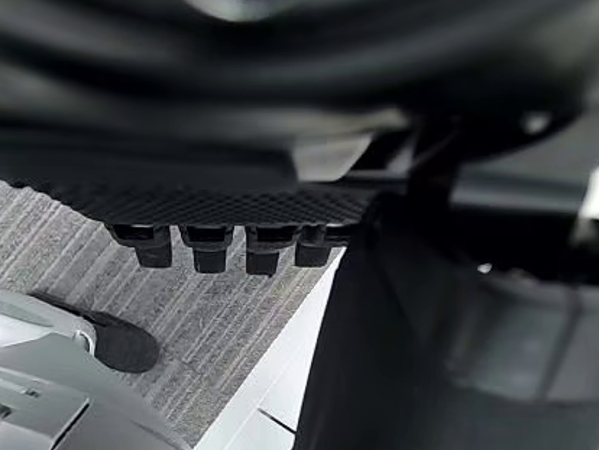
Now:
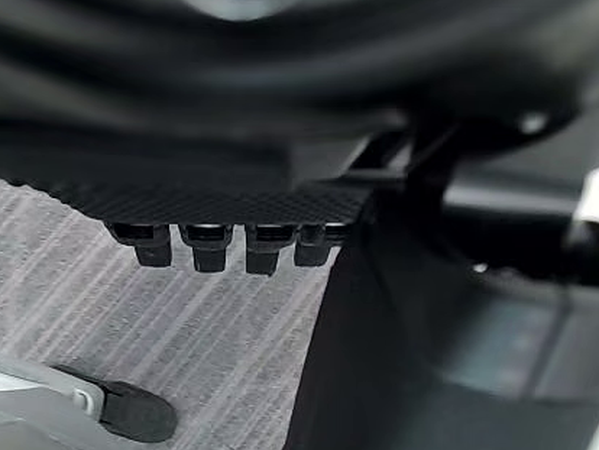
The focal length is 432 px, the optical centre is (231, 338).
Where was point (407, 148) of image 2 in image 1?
on the gripper
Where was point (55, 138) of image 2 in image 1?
on the gripper
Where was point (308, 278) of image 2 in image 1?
hidden
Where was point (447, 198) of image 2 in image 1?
on the gripper
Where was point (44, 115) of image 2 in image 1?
on the gripper
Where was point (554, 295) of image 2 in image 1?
on the gripper
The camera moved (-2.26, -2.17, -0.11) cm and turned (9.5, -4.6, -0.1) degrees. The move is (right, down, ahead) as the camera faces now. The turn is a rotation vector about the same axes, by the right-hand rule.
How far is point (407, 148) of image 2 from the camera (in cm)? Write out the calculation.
In image 1: it moves with the camera, so can't triangulate
Depth: about 5.4 cm
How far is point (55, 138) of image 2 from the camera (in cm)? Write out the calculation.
In image 1: it moves with the camera, so can't triangulate
Depth: about 5.4 cm
